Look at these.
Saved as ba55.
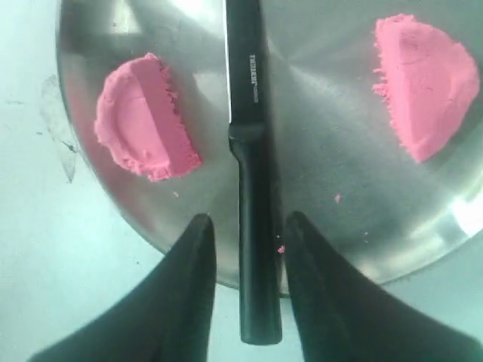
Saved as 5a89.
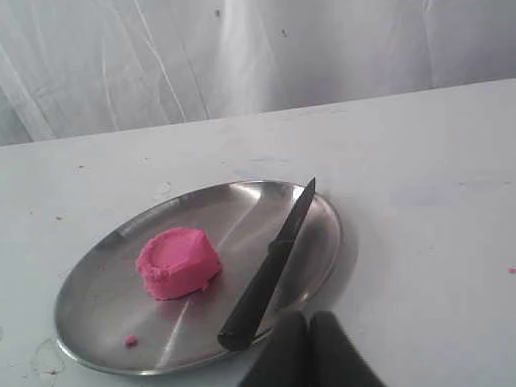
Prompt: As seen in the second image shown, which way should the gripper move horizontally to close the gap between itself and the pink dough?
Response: Left

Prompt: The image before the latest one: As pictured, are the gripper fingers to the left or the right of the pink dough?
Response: Left

